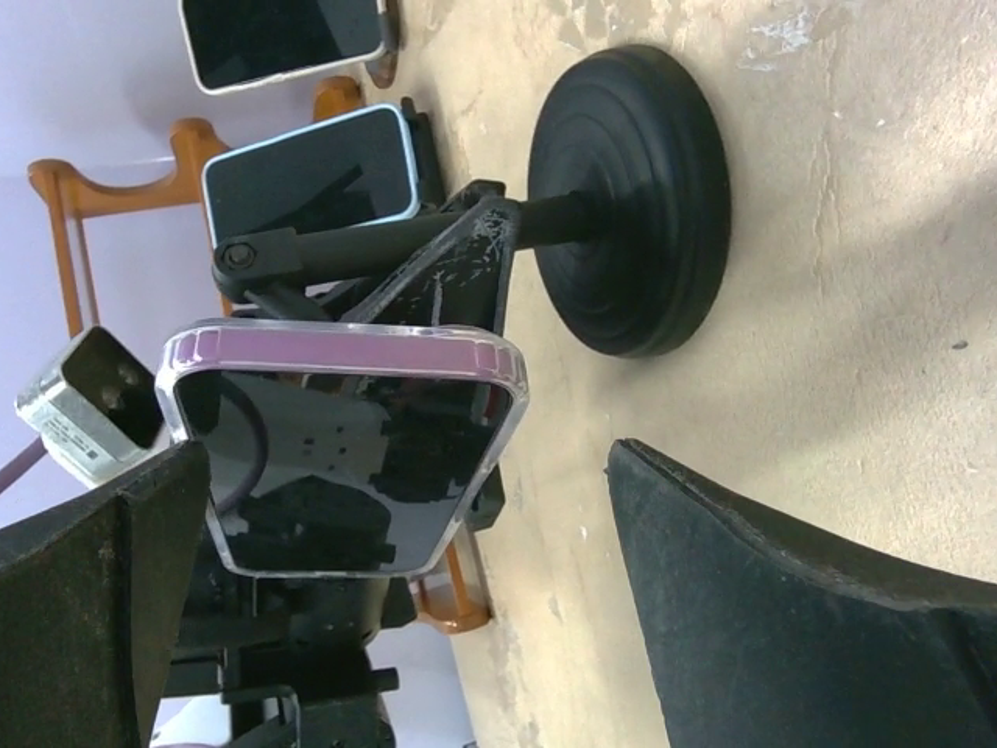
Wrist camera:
How far are you from the black round-based plastic phone stand at (625,141)? Measure from the fingertips. I need it in mm. The gap is 138 millimeters.
